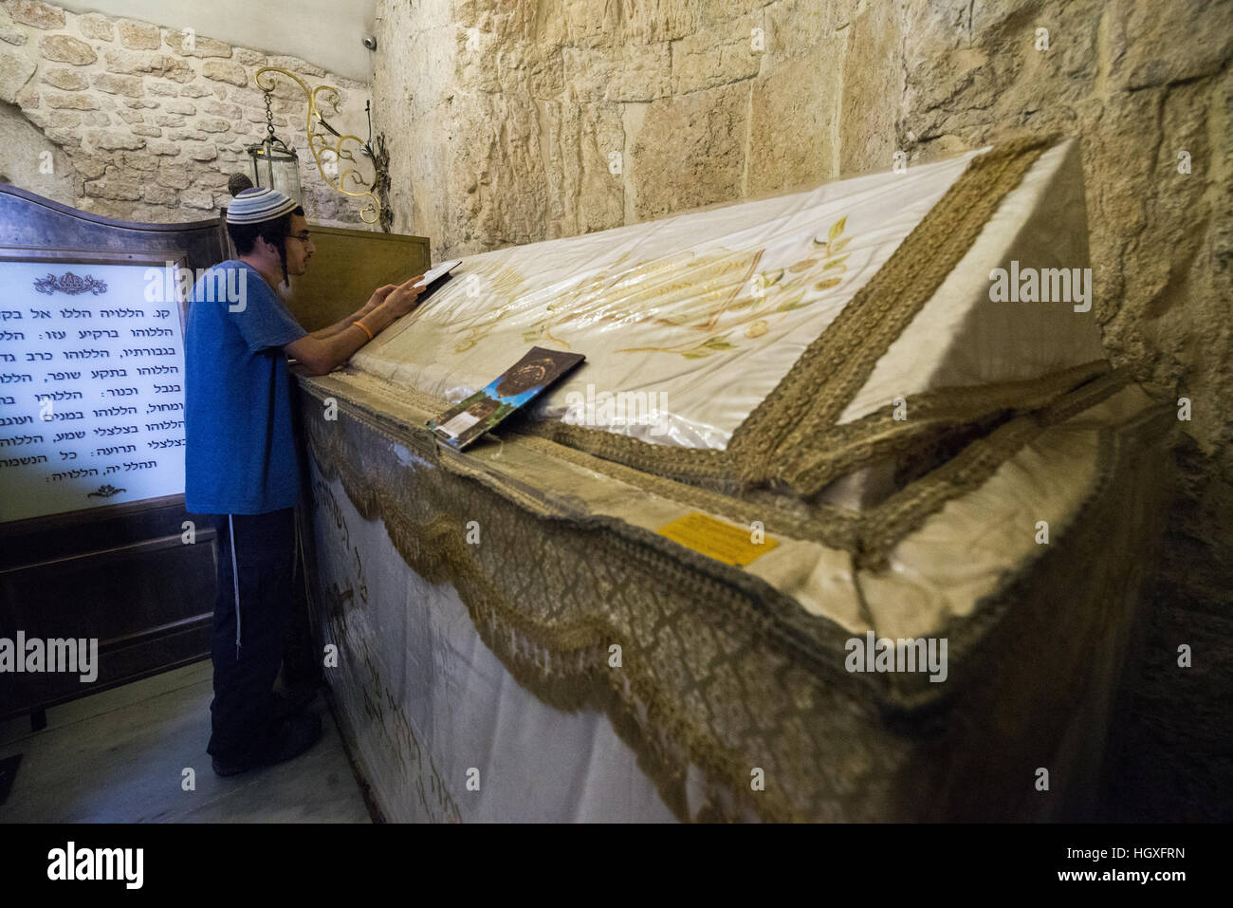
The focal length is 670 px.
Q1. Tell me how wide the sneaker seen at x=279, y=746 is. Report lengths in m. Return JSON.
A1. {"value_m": 0.08}

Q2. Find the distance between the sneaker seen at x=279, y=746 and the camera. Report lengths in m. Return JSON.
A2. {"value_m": 1.80}

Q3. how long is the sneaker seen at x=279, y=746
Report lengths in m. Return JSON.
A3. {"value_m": 0.31}

